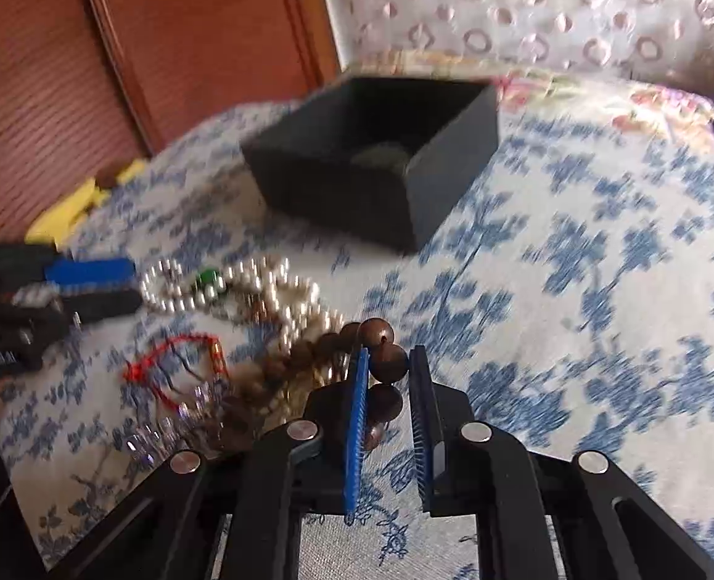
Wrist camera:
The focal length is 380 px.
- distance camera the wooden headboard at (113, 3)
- 58.0 cm
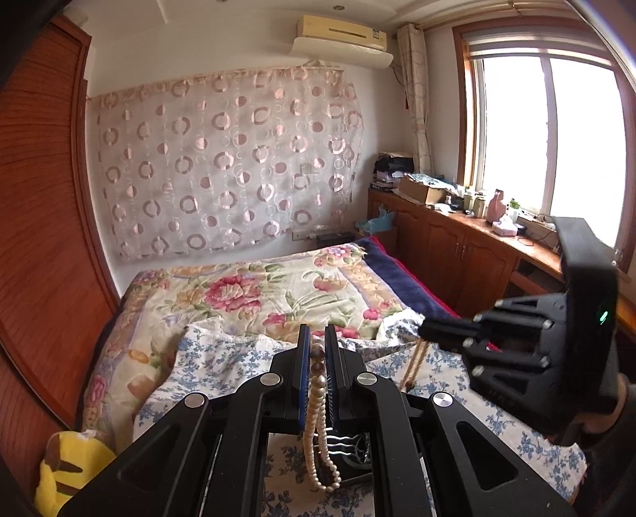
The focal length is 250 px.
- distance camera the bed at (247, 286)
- 115.8 cm
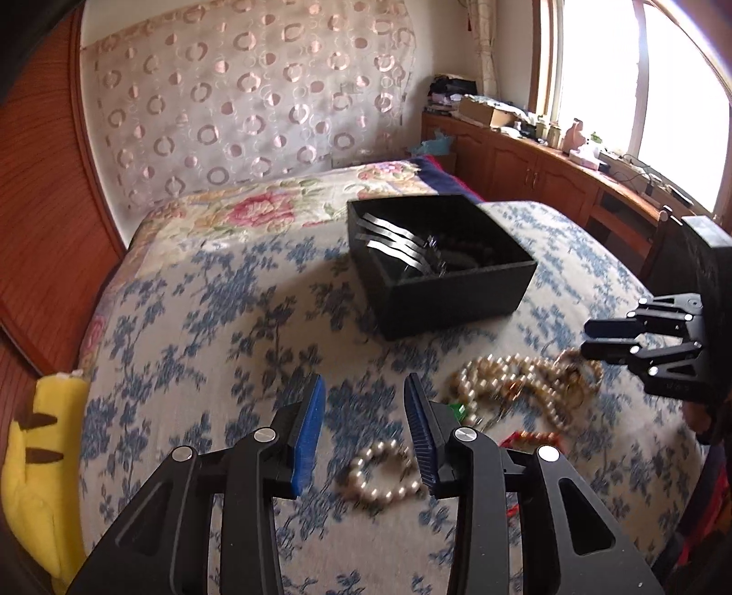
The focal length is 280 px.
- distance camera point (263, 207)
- 101.5 cm
